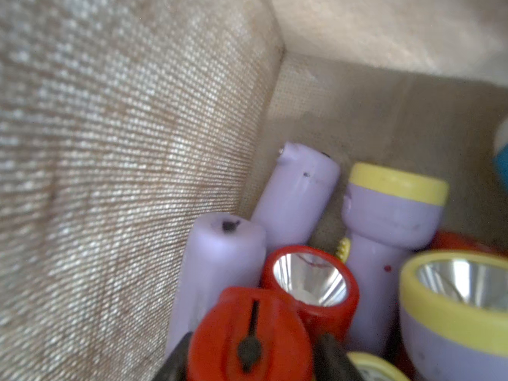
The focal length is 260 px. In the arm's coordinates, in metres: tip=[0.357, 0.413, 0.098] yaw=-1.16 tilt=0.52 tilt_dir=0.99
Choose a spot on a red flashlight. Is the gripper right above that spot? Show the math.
Red flashlight: at (247, 373)
Where the gripper would land: (263, 347)
Gap right in the picture ≈ 0.004 m
Gap up in the picture ≈ 0.008 m, after correcting for the viewing angle (in raw pixels, the point is below the landing spot)
Picture right, in the arm's axes = (cos(yaw), sin(yaw)) = (cos(-1.16), sin(-1.16)) = (0.399, -0.917)
Picture up, in the arm's axes = (-sin(yaw), cos(yaw)) = (0.917, 0.399)
Move = gap right · picture right + gap up · picture up = 0.004 · (0.399, -0.917) + 0.008 · (0.917, 0.399) = (0.009, 0.000) m
Target = tip + move = (0.357, 0.413) + (0.009, 0.000) = (0.366, 0.413) m
Distance to move = √(0.009² + 0.000²) = 0.009 m
Lined up (within 0.02 m)? 0.009 < 0.02, so yes
